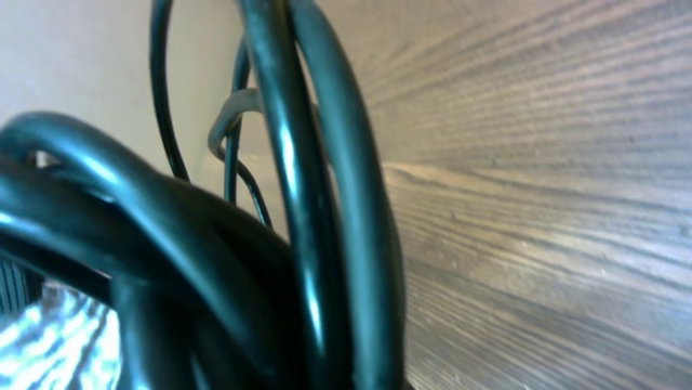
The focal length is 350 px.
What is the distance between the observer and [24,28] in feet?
2.135

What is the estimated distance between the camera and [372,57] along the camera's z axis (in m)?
0.382

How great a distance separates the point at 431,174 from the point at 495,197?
2.29 inches

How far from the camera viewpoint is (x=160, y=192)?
0.063 m

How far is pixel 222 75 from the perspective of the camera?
87.5 cm

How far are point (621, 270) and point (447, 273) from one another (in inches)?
3.88

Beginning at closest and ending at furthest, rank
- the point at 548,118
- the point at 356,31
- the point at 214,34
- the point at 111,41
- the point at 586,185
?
the point at 586,185 < the point at 548,118 < the point at 356,31 < the point at 111,41 < the point at 214,34

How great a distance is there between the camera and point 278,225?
1.471 feet

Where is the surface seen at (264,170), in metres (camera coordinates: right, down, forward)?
(-0.119, -0.034, 0.533)

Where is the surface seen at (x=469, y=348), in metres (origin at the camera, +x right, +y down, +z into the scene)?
(0.078, 0.095, 0.215)

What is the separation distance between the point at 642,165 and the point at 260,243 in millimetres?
192

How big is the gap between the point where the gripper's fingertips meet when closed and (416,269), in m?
0.178

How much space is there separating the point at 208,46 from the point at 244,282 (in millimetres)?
921

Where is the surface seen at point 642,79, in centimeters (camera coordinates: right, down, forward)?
(15.5, -5.9, 18.0)

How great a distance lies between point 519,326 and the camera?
0.641 ft

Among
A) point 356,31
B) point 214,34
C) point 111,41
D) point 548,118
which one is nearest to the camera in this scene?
point 548,118

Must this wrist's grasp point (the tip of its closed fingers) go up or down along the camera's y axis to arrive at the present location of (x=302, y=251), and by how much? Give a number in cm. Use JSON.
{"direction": "up", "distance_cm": 2.4}

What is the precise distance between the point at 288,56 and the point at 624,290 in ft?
0.615

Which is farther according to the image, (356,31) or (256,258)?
(356,31)

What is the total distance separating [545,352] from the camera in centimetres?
18.2

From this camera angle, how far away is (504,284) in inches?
8.21

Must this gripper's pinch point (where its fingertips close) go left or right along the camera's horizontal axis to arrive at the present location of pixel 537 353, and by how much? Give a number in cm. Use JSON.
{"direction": "right", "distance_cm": 10.4}

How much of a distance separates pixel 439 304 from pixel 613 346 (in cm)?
9.8

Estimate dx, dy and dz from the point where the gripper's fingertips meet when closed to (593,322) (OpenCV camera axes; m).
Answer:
(0.122, 0.028, 0.075)

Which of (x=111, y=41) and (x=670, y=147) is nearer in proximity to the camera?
(x=670, y=147)

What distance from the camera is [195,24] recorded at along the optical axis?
0.828 metres

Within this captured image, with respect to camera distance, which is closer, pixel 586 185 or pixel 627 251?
pixel 627 251
